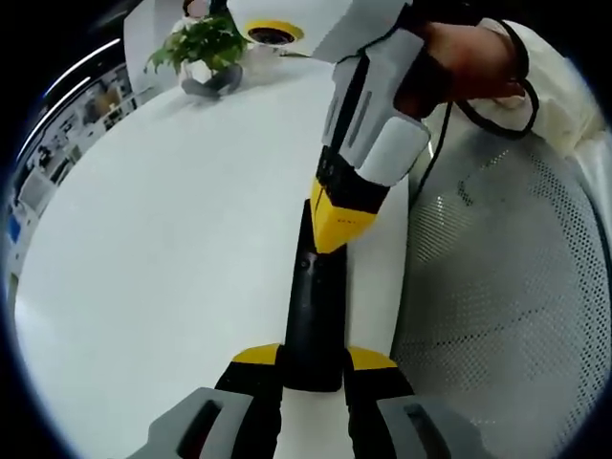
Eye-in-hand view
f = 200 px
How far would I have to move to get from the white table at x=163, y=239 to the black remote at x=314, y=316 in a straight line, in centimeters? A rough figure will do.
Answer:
approximately 17 centimeters
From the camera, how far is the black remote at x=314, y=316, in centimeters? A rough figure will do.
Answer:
approximately 13 centimeters
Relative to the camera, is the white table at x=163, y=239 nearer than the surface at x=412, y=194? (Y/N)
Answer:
Y
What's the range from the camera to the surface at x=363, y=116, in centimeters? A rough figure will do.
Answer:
approximately 7 centimeters
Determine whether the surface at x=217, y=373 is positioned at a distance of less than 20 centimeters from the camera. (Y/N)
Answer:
Y
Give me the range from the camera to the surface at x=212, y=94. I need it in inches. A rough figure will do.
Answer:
approximately 13 inches
